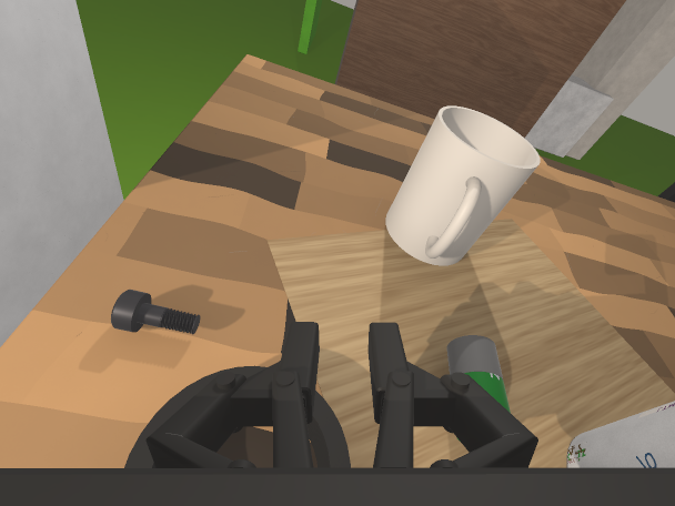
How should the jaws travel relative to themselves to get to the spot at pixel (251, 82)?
Left by 124 millimeters, up by 98 millimeters, forward by 416 millimeters
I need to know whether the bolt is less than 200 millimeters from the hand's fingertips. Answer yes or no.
Yes
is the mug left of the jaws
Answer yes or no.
No
